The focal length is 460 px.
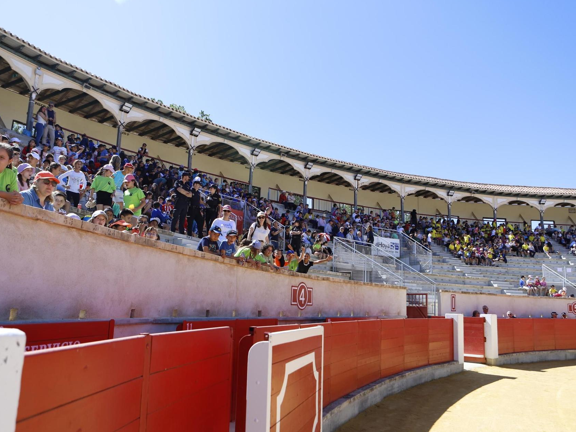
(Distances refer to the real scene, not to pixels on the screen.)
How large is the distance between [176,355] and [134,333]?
96.1 inches

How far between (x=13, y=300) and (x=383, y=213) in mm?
26659

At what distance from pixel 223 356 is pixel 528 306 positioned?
1810cm

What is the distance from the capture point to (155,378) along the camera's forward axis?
2339 millimetres

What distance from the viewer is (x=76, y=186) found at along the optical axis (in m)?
8.03

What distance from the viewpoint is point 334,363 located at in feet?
18.7

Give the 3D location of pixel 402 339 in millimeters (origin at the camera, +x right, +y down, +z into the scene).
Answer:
(2210, 2385, 8724)

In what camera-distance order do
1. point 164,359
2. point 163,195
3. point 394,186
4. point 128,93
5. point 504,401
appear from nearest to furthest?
point 164,359 < point 504,401 < point 163,195 < point 128,93 < point 394,186

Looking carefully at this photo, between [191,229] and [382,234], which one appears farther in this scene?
[382,234]

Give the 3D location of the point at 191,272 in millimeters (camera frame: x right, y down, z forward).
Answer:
(-1226, 716, 5849)

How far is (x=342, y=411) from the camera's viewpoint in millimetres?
5739

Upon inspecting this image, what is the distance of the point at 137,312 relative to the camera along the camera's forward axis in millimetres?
4914

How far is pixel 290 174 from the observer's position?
2675cm

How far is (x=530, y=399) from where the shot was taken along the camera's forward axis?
308 inches

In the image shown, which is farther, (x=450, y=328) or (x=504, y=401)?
(x=450, y=328)

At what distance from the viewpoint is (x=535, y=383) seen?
956 cm

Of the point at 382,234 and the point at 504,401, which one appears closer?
the point at 504,401

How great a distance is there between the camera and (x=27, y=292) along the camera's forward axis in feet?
12.2

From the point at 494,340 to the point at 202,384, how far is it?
11464 millimetres

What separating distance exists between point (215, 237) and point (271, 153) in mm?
16577

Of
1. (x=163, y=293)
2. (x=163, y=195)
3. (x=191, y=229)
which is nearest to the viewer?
(x=163, y=293)

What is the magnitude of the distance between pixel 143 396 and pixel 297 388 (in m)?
1.67

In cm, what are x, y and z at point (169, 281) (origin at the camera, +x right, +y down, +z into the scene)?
(-141, 78, 547)
